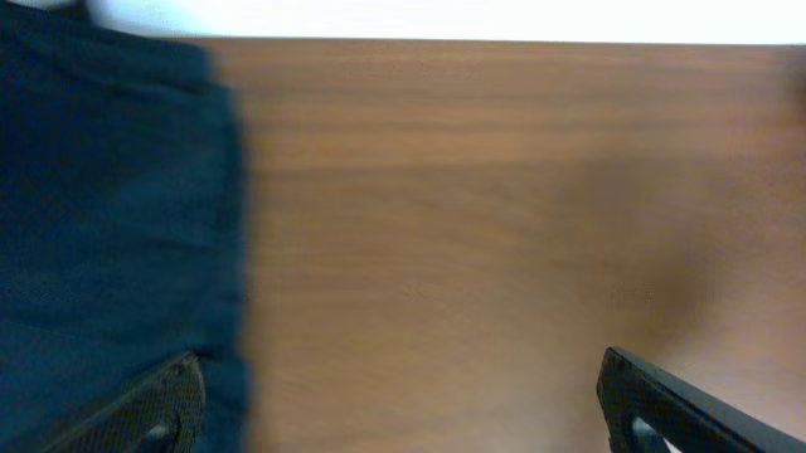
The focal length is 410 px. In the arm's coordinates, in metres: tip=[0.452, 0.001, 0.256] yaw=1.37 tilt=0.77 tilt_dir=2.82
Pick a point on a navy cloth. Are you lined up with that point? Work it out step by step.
Navy cloth: pixel (121, 171)
Spot straight below the gripper: (364, 360)
Offset right in the picture ≈ -0.198 m
Offset up in the picture ≈ 0.138 m
Picture right, in the arm's axes = (cos(yaw), sin(yaw)) = (cos(1.37), sin(1.37)) = (0.199, 0.980)
Picture up, in the arm's axes = (-sin(yaw), cos(yaw)) = (-0.980, 0.199)
Move = offset right · picture right + offset up · picture up = -0.198 · (0.199, 0.980) + 0.138 · (-0.980, 0.199) = (-0.175, -0.167) m
New position = tip + move = (0.452, 0.001) + (-0.175, -0.167) = (0.277, -0.166) m
Distance to move = √((-0.175)² + (-0.167)²) = 0.242 m
Lined up (within 0.02 m)? 0.242 ≥ 0.02, so no
